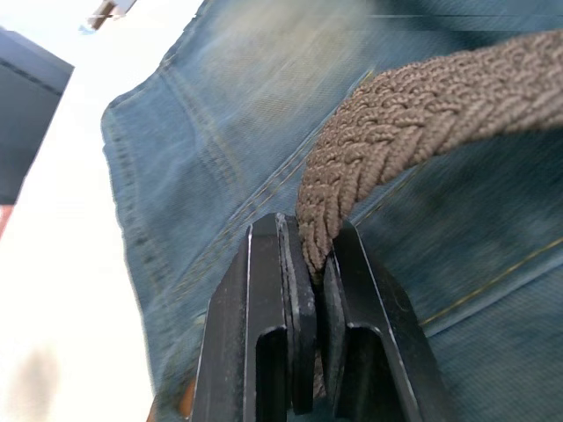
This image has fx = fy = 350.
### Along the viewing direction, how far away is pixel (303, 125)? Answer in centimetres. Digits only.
16.2

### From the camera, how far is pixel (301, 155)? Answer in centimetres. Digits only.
15.3

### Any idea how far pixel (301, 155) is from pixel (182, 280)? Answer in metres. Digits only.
0.078

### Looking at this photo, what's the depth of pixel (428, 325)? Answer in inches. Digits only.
3.5

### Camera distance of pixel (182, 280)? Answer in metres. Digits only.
0.153

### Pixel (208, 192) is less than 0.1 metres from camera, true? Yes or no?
No.

